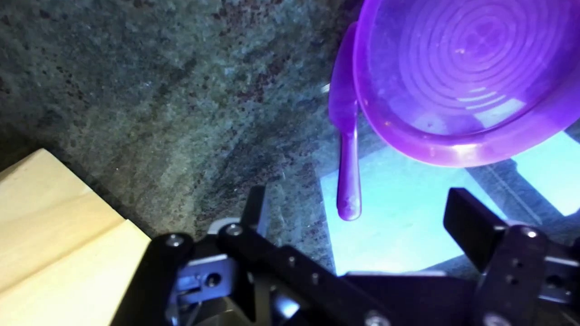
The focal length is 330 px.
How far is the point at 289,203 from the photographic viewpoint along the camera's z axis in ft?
1.002

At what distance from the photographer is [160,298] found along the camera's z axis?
8.3cm

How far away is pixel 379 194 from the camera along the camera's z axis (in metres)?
0.303

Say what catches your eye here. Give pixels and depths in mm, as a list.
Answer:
- knife (348,131): 265 mm

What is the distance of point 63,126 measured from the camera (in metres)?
0.257

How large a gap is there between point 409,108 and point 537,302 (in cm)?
19.7

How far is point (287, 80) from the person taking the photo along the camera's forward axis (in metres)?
0.243

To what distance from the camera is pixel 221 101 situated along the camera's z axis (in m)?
0.250

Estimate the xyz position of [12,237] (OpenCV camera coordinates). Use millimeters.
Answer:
(-176, 46, 209)

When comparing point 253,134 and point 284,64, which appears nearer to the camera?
point 284,64

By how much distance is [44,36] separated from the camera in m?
0.222

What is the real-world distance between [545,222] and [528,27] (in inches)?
8.17

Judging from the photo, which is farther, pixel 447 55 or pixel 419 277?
pixel 447 55

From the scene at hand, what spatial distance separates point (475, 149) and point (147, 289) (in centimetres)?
26.2

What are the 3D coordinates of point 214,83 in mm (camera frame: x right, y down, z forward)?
(-57, -59, 243)

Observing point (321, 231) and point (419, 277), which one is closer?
point (419, 277)

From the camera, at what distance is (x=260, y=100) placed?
0.251 metres

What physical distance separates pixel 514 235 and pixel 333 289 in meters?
0.073
